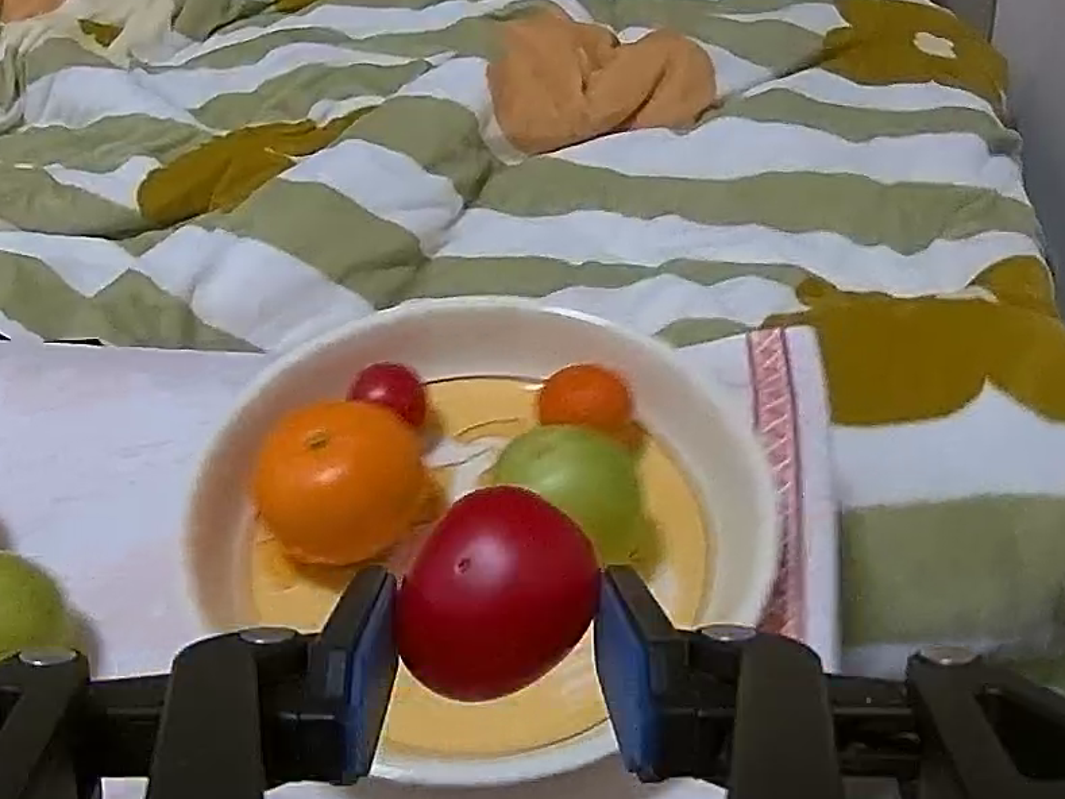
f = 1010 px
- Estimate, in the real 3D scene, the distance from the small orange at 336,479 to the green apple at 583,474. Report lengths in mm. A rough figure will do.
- Around 78 mm
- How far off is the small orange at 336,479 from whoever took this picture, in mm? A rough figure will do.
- Around 318 mm
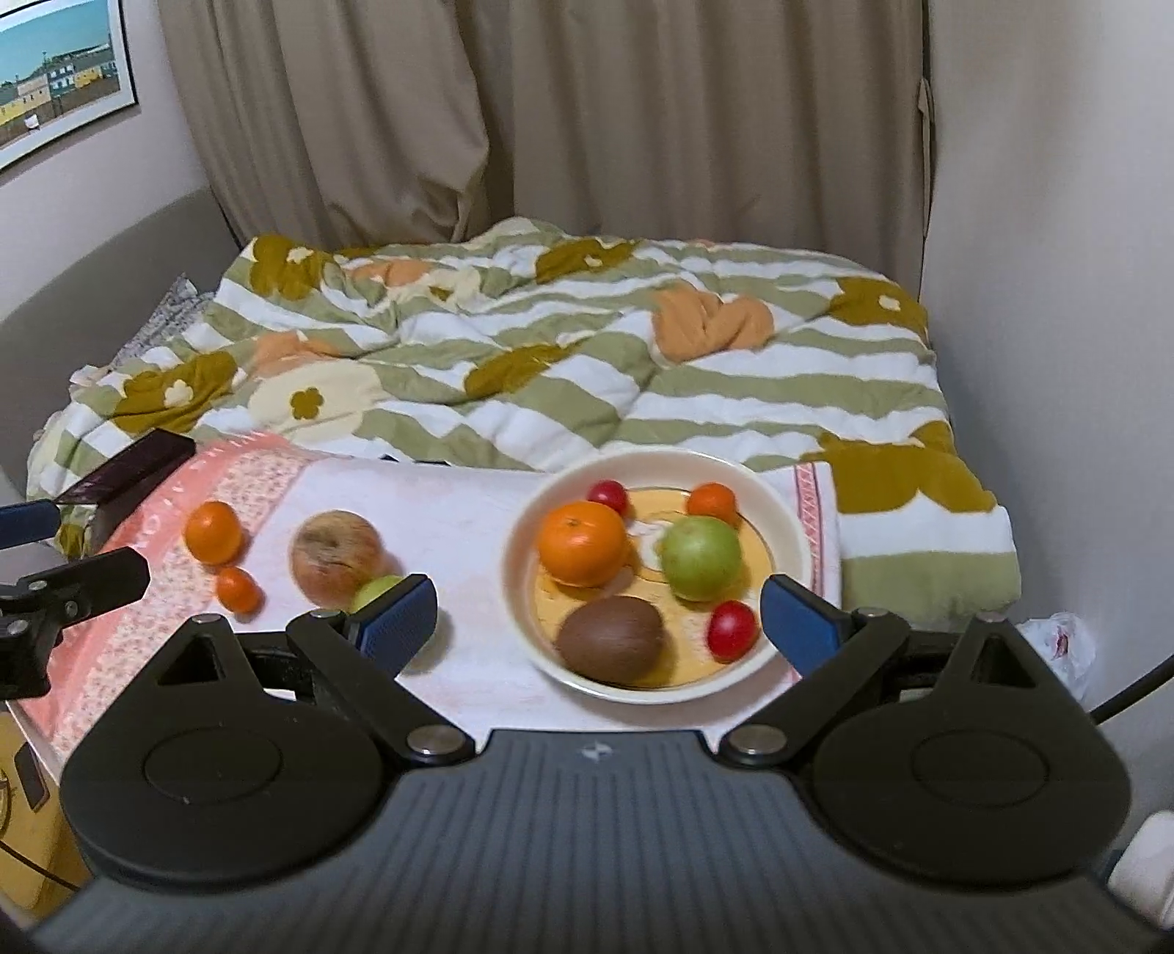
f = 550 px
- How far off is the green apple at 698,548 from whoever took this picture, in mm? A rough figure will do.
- Around 316 mm
